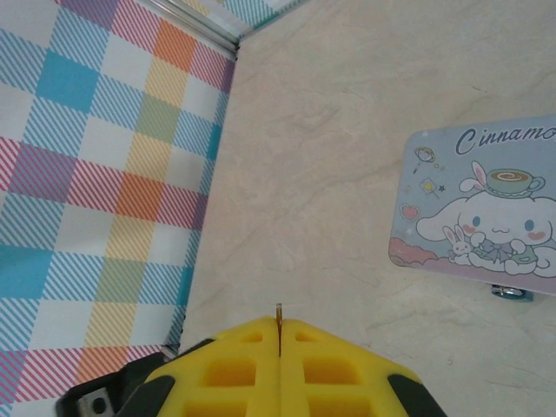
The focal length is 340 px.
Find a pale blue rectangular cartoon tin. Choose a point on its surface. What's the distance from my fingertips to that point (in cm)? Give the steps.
Where the fingertips would meet: pixel (279, 338), depth ≈ 9.3 cm
Pale blue rectangular cartoon tin: pixel (475, 215), depth ≈ 27.0 cm
Forward = object depth − fingertip depth = 27.0 − 9.3 = 17.7 cm
Right of the fingertips ≈ 15.9 cm
Down from the fingertips ≈ -3.1 cm
Total distance = √(forward² + right² + down²) = √(17.7² + 15.9² + (-3.1)²) = 24.0 cm
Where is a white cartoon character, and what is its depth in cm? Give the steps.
Pixel: (506, 223)
Opposite edges: (483, 267), (501, 170)
Size in the image = √((501 − 483)² + (267 − 170)²) = 99 px
Physical size ≈ 7.7 cm
Depth = focal length × physical size / size in the image = 340 × 7.7 / 99 = 26.4 cm
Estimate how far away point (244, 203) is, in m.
0.63
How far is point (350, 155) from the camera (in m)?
0.47
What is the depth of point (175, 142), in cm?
76.4
